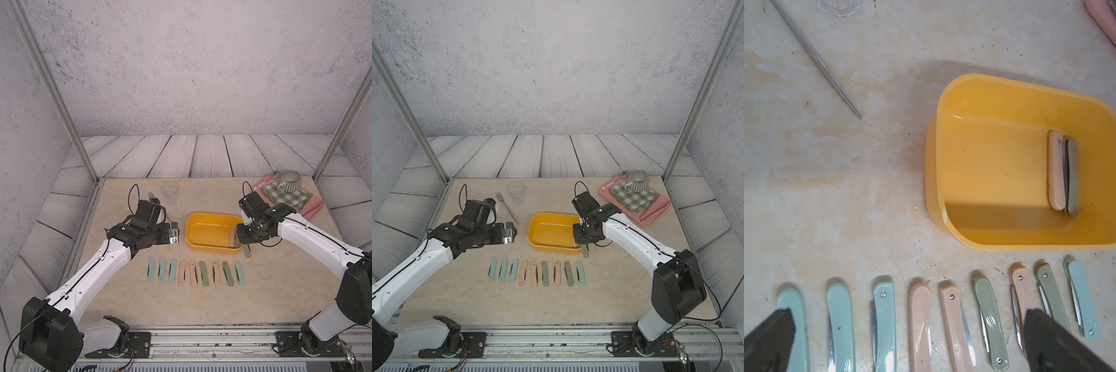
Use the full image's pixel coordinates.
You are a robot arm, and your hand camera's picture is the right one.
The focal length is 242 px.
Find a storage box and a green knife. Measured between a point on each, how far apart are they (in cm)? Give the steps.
Storage box: pixel (987, 168), depth ≈ 30.1 cm
Green knife: pixel (1071, 179), depth ≈ 31.8 cm
Difference across the image ≈ 11.7 cm
Depth difference = 31.8 − 30.1 = 1.7 cm
Distance = √(difference across the image² + depth difference²) = √(11.7² + 1.7²) = 11.8 cm
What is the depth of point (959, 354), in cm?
25.4
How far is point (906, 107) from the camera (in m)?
0.290
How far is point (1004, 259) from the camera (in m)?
0.294
